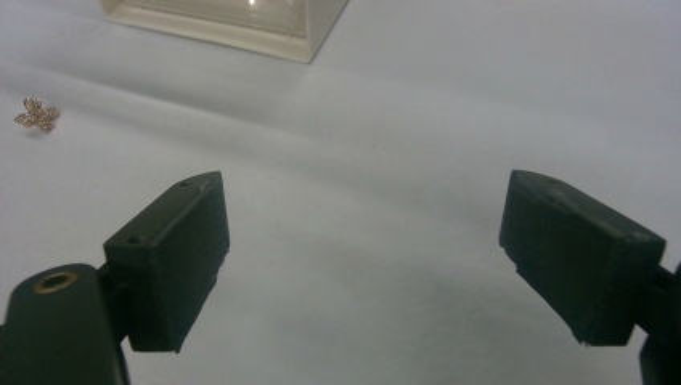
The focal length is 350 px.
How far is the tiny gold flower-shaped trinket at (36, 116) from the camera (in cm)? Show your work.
Actual size: about 1.3 cm
Edges: (31, 128), (42, 104)
Apparent size = sqrt((42 - 31)^2 + (128 - 104)^2) = 26 px
Distance from the camera = focal length * actual size / apparent size = 350 * 1.3 / 26 = 17.5 cm
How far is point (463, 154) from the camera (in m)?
0.153
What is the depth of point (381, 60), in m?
0.185
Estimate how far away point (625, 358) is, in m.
0.112
